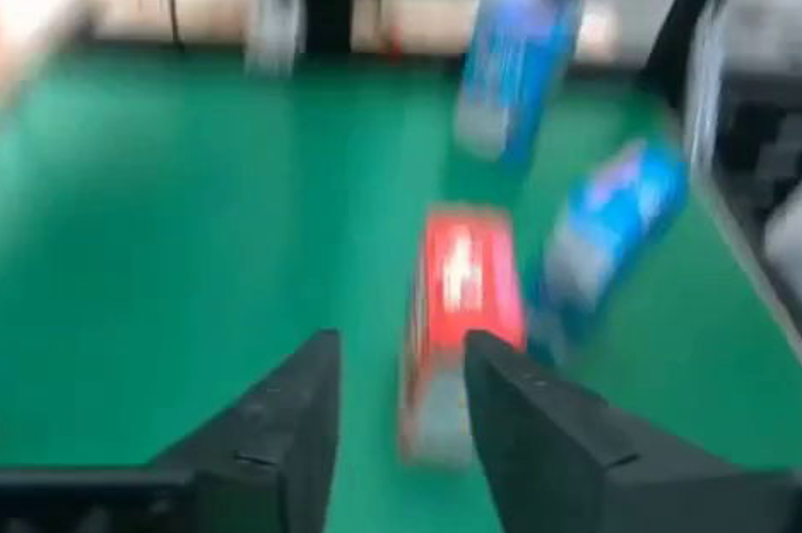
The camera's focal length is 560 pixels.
Query: The distance from the gripper fingertips to the blue cereal box at [525, 23] is what? Reply in plain English.
Result: Around 0.402 m to the blue cereal box at [525, 23].
Query: The distance from the gripper fingertips to the red cereal box at [469, 282] is what? Reply in plain English.
Result: Around 0.145 m to the red cereal box at [469, 282].
